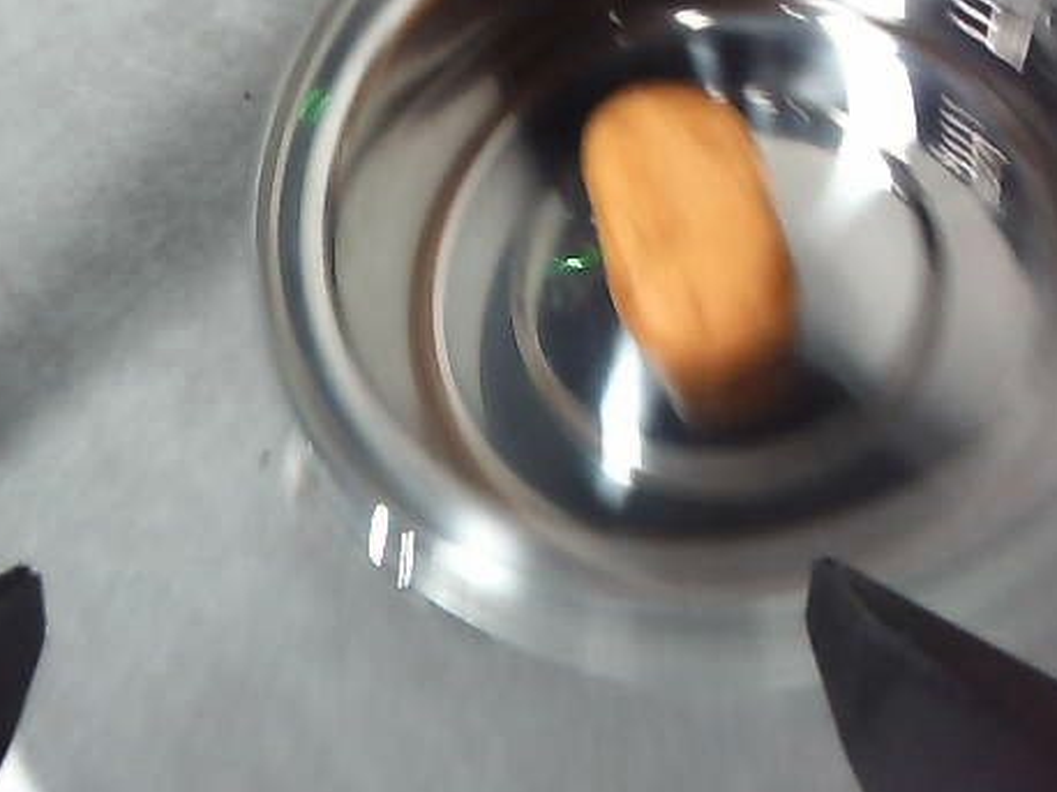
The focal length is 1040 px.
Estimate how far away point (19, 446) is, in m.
0.478
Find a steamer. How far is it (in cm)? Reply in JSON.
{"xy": [363, 236], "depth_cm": 30.7}
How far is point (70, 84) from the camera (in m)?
0.545
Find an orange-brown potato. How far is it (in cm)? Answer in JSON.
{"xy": [688, 245], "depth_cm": 28.9}
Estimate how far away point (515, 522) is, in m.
0.252
